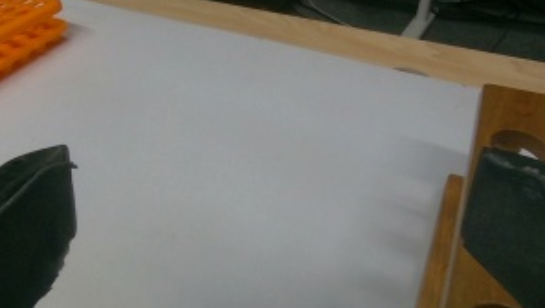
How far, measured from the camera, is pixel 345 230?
0.256m

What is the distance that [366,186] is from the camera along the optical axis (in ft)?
0.923

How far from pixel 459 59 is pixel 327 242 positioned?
275 millimetres

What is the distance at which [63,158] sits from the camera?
0.247 ft

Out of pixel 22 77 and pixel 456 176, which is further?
pixel 22 77

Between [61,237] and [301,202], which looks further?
[301,202]

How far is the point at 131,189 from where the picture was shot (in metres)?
0.281

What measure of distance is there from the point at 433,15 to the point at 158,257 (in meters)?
1.755

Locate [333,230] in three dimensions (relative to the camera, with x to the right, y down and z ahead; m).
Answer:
(0.037, 0.047, 0.256)

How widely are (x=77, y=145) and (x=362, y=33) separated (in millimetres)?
330

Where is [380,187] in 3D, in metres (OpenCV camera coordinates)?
(0.072, 0.023, 0.279)

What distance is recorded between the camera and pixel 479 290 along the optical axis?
13.8 cm

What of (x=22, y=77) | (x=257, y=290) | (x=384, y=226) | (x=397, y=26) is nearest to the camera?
(x=257, y=290)

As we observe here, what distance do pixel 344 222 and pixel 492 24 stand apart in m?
1.712

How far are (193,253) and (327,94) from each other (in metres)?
0.185

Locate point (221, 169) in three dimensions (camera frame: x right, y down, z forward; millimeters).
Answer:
(-39, 11, 295)

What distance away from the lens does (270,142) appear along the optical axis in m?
0.313

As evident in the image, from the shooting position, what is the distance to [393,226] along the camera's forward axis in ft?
0.847

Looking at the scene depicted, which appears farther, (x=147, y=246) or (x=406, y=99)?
(x=406, y=99)

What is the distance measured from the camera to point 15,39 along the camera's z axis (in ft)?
1.308

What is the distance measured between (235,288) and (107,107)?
0.215 m

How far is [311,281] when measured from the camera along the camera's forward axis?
232 millimetres

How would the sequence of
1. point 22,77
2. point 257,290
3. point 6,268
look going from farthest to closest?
point 22,77
point 257,290
point 6,268
